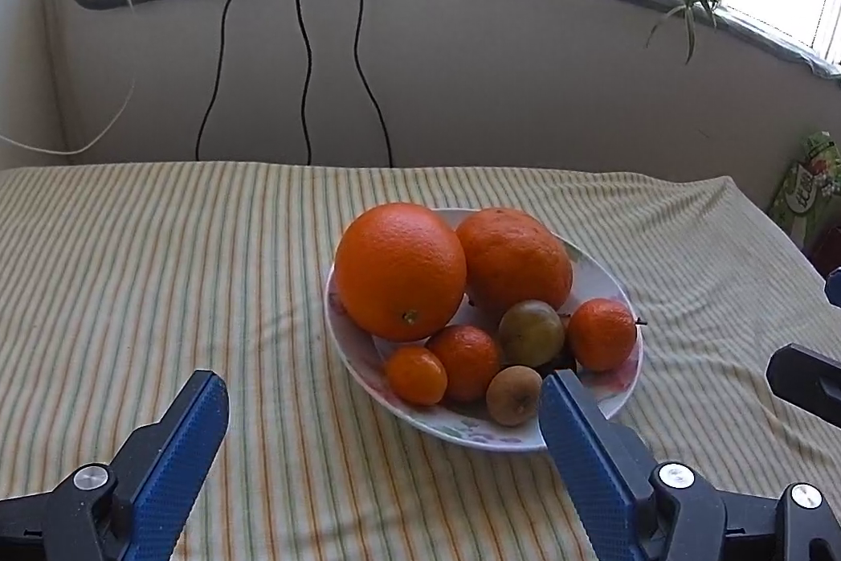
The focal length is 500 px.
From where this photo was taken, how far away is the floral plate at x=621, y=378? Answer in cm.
23.1
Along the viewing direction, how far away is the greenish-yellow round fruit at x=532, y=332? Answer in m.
0.231
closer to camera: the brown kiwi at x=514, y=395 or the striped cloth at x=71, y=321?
brown kiwi
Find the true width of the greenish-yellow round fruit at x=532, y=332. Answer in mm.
34
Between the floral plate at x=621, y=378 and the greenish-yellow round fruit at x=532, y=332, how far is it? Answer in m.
0.059
